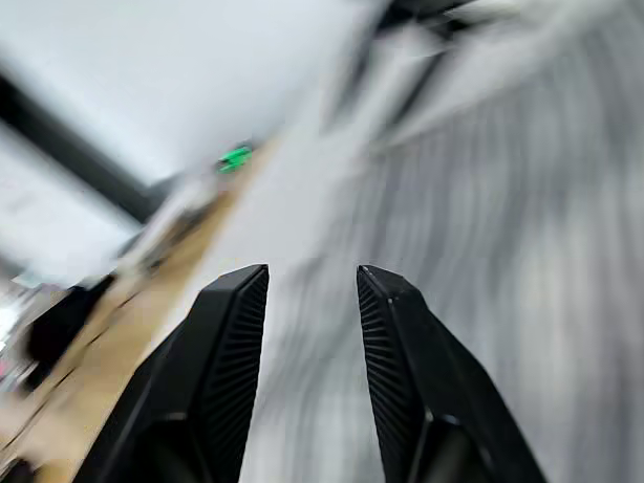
Prompt: the camera and the spot at (379, 396) more than 5 inches apart? (Y/N)
Response: N

Prompt: the camera and the spot at (251, 281) more than 7 inches apart? (Y/N)
Response: N

Prompt: the camera and the spot at (325, 455) more than 3 inches apart? (Y/N)
Response: Y

